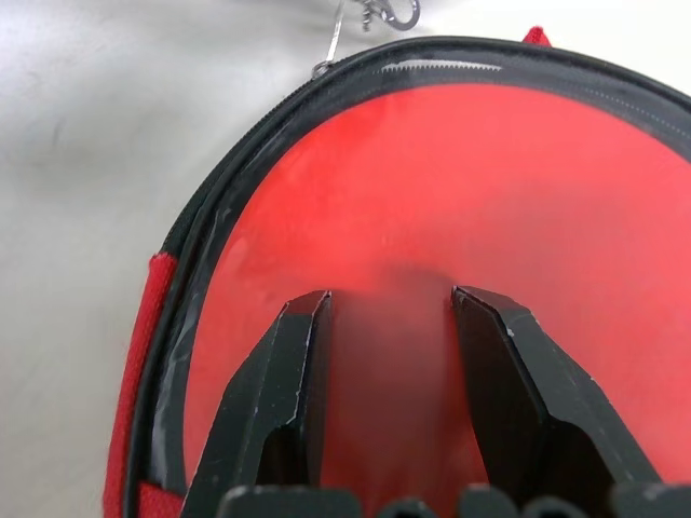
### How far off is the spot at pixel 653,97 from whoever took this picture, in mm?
124

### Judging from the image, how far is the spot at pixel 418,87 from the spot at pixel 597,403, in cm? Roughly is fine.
10

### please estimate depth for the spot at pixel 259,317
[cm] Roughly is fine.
10

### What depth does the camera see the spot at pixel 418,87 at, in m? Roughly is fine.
0.12

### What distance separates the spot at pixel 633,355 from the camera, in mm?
99

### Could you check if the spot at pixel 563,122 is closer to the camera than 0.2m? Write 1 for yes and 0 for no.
1

